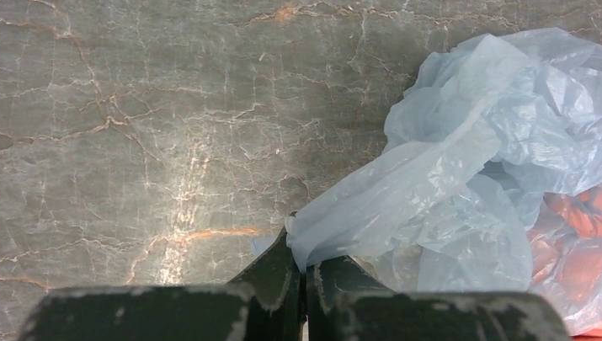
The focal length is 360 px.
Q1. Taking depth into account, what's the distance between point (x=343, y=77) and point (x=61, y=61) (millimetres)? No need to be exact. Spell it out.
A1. Two hundred six millimetres.

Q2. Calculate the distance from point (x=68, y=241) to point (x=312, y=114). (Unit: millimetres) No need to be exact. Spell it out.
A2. Two hundred five millimetres.

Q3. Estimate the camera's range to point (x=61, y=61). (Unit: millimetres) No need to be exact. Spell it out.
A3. Two hundred sixty-one millimetres.

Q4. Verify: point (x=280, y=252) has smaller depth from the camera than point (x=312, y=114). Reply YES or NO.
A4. YES.

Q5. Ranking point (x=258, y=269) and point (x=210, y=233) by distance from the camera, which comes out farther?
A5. Point (x=210, y=233).

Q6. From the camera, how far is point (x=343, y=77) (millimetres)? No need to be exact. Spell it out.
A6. Two hundred eighty-four millimetres.

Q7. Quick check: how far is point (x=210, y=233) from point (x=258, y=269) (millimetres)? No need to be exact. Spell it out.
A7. Two hundred one millimetres.

